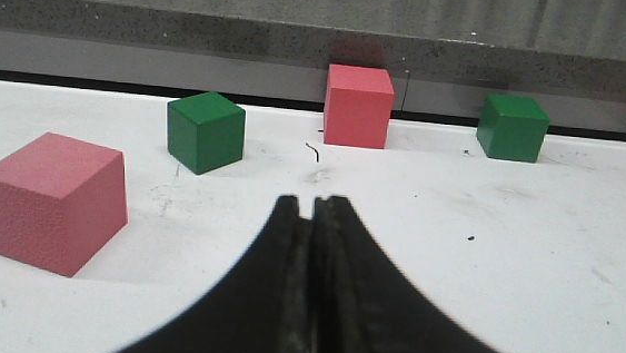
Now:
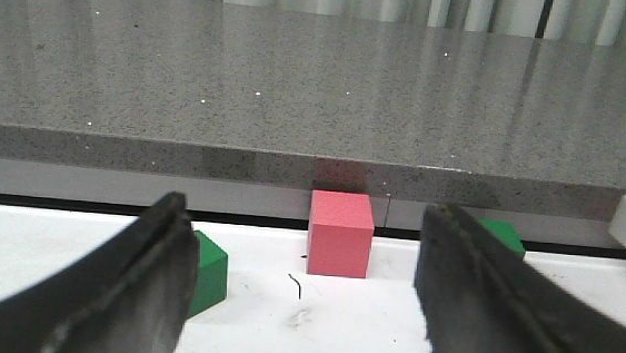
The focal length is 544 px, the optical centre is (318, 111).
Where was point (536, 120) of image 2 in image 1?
[558, 14]
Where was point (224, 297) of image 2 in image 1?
[240, 158]
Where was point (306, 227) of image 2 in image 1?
[322, 107]
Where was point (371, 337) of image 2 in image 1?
[392, 193]
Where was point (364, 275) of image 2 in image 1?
[382, 146]
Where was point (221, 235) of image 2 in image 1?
hidden
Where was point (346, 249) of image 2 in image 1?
[364, 117]
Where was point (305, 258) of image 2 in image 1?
[322, 132]
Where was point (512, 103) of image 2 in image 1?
[532, 2]
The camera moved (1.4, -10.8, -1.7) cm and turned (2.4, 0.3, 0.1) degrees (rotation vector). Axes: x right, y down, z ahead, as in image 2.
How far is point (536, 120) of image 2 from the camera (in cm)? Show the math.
Match in image 1: (558, 14)
Lens distortion: small
With the camera's turn undone = (558, 14) rotated by (-2.4, -0.3, -0.1) degrees = (553, 37)
Shift in y = 37 - 120 = -83 px
Pixels from centre = 37 - 111 = -74 px
Depth = (focal length * move down - pixels from centre * move ahead) / shift = (544 * (-10.8) - (-74) * (-1.7)) / (-83) = (-5875.2 - 125.8) / (-83) = -6001 / (-83) = 72.3 cm
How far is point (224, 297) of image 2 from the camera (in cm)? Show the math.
Match in image 1: (240, 158)
Lens distortion: small
With the camera's turn undone = (240, 158) rotated by (-2.4, -0.3, -0.1) degrees = (237, 181)
Shift in y = 181 - 297 = -116 px
Pixels from centre = 181 - 111 = 70 px
Depth = (focal length * move down - pixels from centre * move ahead) / shift = (544 * (-10.8) - 70 * (-1.7)) / (-116) = (-5875.2 - (-119)) / (-116) = -5756.2 / (-116) = 49.6 cm
